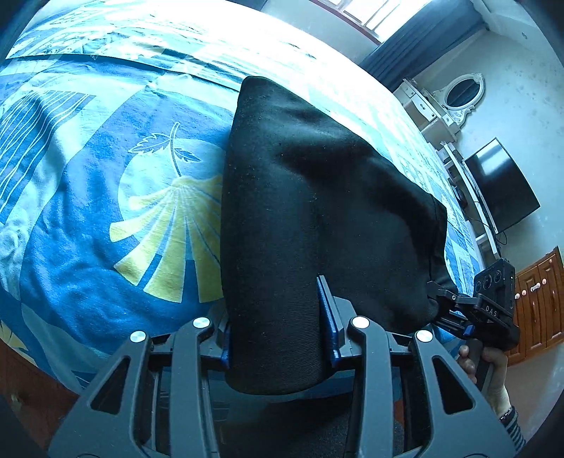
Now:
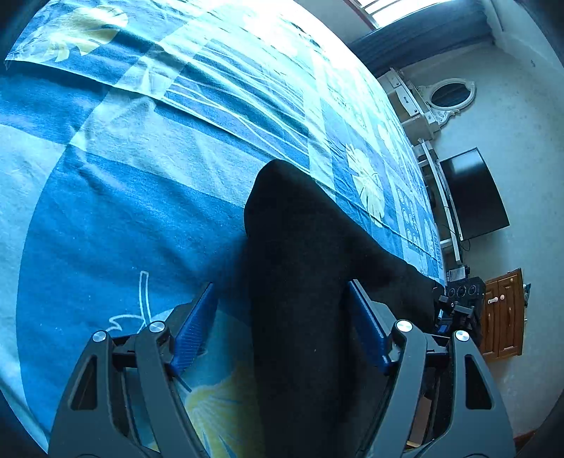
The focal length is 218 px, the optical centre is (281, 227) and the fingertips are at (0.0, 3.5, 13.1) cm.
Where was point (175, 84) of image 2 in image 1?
[202, 71]
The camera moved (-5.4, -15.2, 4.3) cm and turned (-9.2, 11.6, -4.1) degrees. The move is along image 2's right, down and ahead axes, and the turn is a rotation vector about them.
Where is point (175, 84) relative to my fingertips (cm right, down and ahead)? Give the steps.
Same point in image 1: (202, 71)
Lens distortion: too large to triangulate
Estimated depth ≈ 12.5 cm
Right of the camera ≈ -8.1 cm
Down from the camera ≈ -11.0 cm
Offset = (right, down, depth) - fingertips = (-8.1, -11.0, 12.5) - (0.0, 3.5, 13.1) = (-8.1, -14.5, -0.6) cm
Would closing now pinch that exact spot? no
